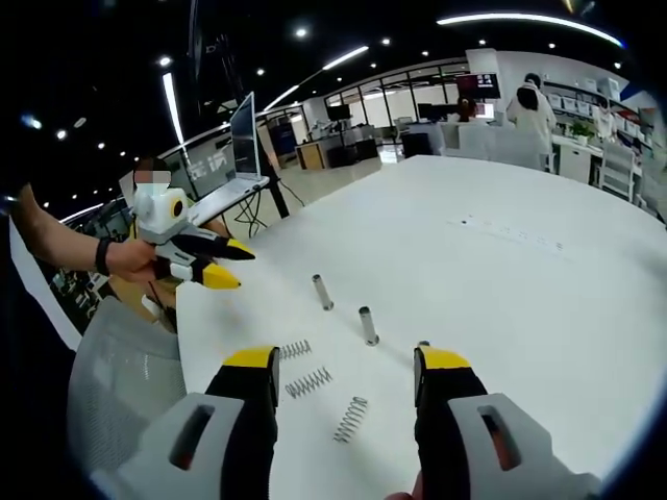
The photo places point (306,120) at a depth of 5.25 m.
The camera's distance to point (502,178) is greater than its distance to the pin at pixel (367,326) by 0.34 m.
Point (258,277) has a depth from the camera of 0.43 m.
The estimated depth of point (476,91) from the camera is 1.86 m.
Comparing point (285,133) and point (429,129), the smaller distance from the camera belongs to point (429,129).
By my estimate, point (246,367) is 0.08 m from the camera.
